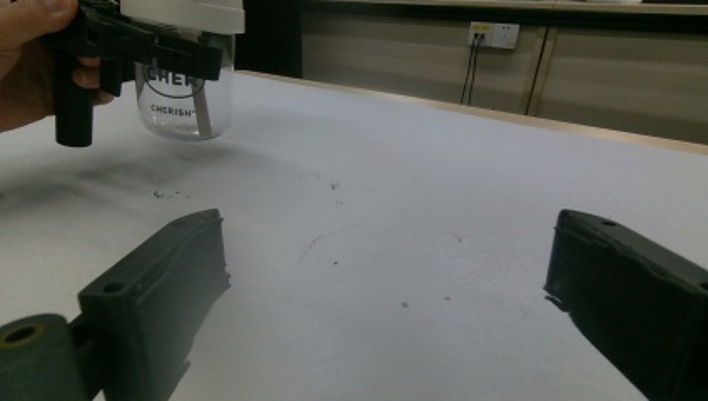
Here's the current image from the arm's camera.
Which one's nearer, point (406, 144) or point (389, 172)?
point (389, 172)
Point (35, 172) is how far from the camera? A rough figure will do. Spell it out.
thirty centimetres
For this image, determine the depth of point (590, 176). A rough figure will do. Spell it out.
twenty-nine centimetres
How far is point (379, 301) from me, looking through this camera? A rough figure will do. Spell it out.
eighteen centimetres
